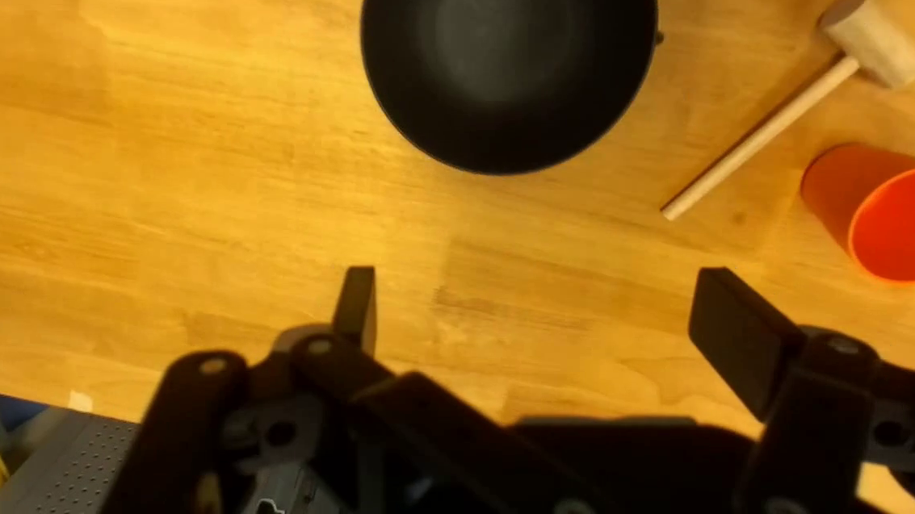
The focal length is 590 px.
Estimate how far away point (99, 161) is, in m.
0.489
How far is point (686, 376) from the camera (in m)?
0.511
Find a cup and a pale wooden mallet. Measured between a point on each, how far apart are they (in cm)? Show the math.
Cup: at (871, 188), depth ≈ 35.7 cm
Pale wooden mallet: at (882, 51), depth ≈ 36.8 cm
Difference in the image plane ≈ 8.7 cm
Depth difference = 36.8 − 35.7 = 1.1 cm
Straight-line distance = √(difference in the image plane² + depth difference²) = √(8.7² + 1.1²) = 8.8 cm
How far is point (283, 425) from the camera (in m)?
0.113
